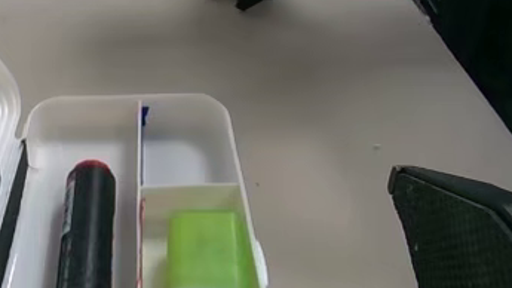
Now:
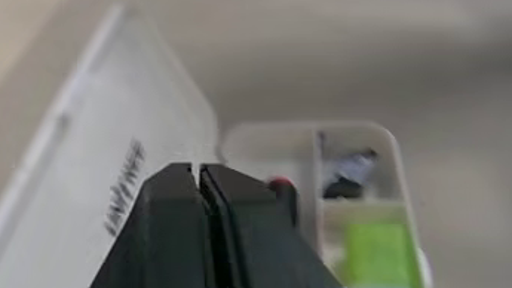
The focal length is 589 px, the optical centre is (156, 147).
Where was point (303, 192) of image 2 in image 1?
[122, 176]
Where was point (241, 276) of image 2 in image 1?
on the gripper
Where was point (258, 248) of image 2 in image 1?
on the gripper
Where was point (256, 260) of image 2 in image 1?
on the gripper
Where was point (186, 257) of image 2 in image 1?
on the gripper
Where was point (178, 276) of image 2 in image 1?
on the gripper
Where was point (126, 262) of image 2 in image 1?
on the gripper
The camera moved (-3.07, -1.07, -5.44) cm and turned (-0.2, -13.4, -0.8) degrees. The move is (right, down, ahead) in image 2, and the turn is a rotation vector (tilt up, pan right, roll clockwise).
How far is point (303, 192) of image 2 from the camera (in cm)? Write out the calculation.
Same point in image 1: (122, 176)
Lens distortion: small
With the camera's turn undone = (122, 176) rotated by (0.2, 13.4, 0.8) degrees = (260, 175)
Parallax in x = 260 − 303 = -43 px
Pixels from centre = 260 − 156 = 104 px
Depth = (focal length × move right − pixels from centre × move ahead) / parallax = (589 × (-3.07) − 104 × (-5.44)) / (-43) = (-1808.23 − (-565.76)) / (-43) = -1242.47 / (-43) = 28.9 cm
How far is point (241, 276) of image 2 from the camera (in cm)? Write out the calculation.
Same point in image 1: it moves with the camera, so can't triangulate
Depth by eye ≈ 6.6 cm
